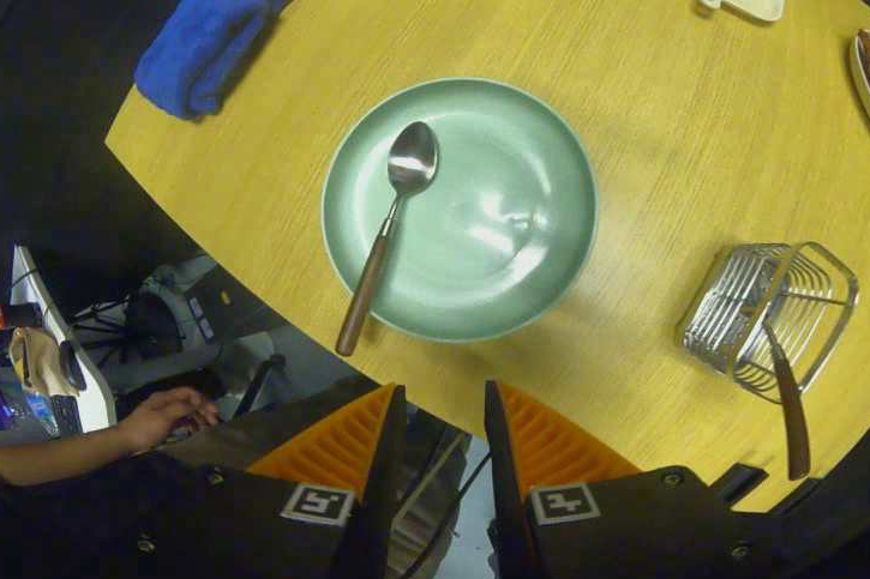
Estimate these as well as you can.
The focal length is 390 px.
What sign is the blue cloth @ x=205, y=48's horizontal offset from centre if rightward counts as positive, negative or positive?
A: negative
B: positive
A
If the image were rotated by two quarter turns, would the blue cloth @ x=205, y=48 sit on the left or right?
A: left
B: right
B
